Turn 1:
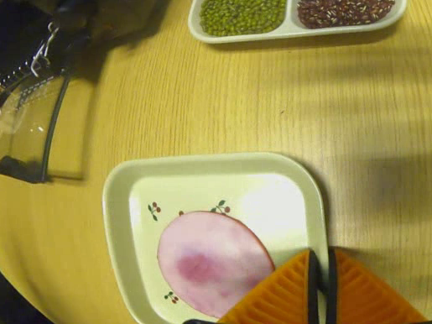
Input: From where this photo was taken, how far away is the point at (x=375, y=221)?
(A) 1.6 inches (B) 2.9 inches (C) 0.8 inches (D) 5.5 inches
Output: (D)
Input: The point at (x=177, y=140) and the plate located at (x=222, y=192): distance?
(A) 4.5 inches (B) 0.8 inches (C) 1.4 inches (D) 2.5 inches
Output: (D)
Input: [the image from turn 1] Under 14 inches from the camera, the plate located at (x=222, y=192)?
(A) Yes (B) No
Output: (A)
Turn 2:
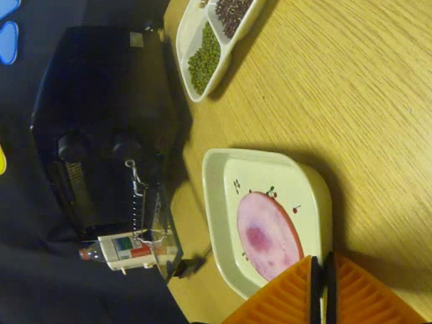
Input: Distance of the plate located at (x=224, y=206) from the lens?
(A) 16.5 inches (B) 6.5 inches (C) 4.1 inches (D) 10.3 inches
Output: (D)
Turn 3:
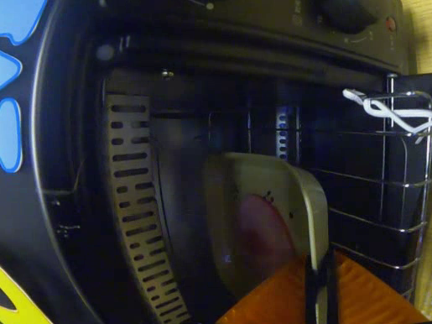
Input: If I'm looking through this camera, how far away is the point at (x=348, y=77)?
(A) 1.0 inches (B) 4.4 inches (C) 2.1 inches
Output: (B)
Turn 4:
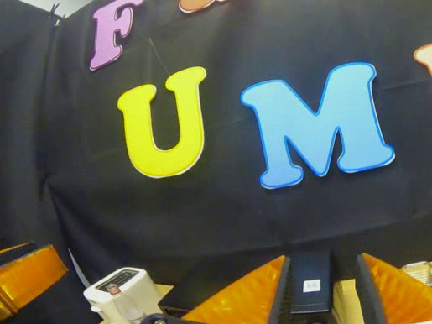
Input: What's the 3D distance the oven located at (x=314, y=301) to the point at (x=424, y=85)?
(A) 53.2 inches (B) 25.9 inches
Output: (B)
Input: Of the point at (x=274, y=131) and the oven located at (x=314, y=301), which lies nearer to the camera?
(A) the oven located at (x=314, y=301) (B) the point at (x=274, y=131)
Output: (A)
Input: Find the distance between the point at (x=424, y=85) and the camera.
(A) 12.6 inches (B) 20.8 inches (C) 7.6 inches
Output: (B)
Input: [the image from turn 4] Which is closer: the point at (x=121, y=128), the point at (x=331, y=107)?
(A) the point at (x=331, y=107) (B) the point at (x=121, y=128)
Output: (A)
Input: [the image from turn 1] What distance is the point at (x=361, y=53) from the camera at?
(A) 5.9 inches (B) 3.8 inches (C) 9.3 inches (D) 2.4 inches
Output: (A)
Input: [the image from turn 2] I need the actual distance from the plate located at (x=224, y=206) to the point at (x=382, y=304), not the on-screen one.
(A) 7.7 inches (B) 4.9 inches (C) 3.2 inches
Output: (A)
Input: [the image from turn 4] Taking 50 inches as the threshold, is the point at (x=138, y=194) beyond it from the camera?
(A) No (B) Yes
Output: (A)
